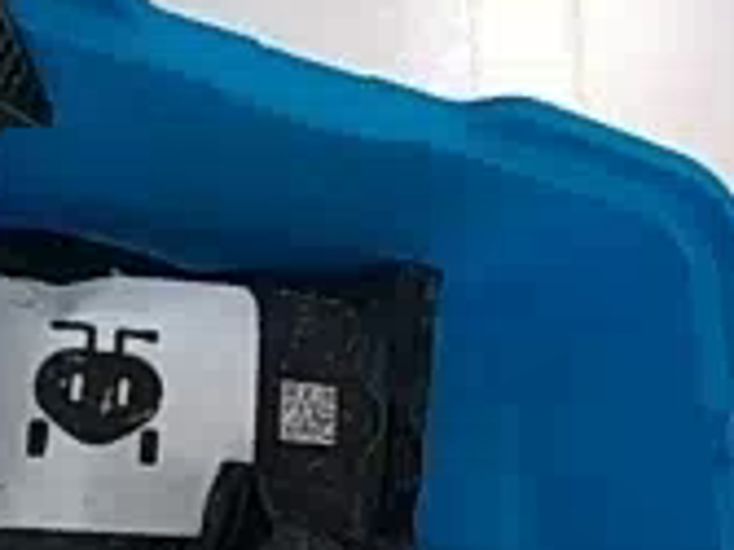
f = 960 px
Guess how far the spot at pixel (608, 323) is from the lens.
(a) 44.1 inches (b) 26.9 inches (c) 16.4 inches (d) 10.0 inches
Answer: (d)
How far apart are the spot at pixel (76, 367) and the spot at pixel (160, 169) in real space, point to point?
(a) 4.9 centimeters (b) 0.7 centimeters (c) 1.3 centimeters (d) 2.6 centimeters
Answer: (a)
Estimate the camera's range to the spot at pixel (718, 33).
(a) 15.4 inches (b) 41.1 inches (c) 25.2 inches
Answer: (a)
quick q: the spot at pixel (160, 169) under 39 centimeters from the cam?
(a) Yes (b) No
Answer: (a)
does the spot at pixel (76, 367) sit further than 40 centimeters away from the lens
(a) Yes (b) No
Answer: (b)
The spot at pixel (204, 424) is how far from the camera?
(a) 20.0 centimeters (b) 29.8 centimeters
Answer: (a)
